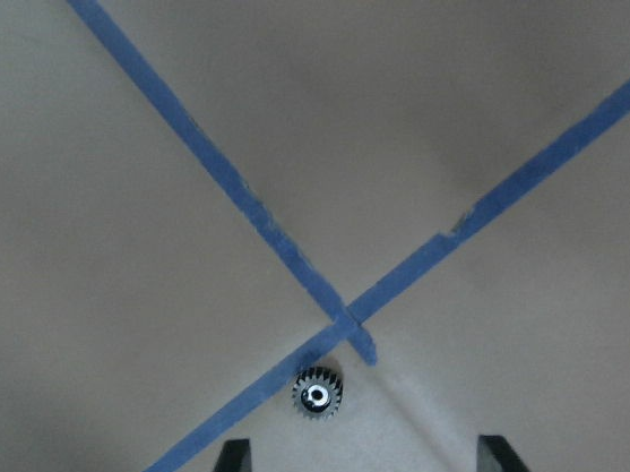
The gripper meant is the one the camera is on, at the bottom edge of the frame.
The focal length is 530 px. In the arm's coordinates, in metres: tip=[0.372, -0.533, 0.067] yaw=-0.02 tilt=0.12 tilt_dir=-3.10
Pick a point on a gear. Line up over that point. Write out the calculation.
Gear: pixel (317, 391)
Going straight down, the gripper lands at: (370, 381)
Offset right in the picture ~ -0.023 m
Offset up in the picture ~ -0.003 m
Picture right, in the arm's axes = (cos(yaw), sin(yaw)) = (cos(-0.02), sin(-0.02)) = (1.000, -0.020)
Picture up, in the arm's axes = (-sin(yaw), cos(yaw)) = (0.020, 1.000)
Move = offset right * picture right + offset up * picture up = -0.023 * (1.000, -0.020) + (-0.003) * (0.020, 1.000) = (-0.023, -0.003) m
Target = tip + move = (0.372, -0.533) + (-0.023, -0.003) = (0.349, -0.536) m
Length of the move = sqrt((-0.023)**2 + (-0.003)**2) = 0.023 m
Lined up already (within 0.02 m)? 0.023 >= 0.02, so no
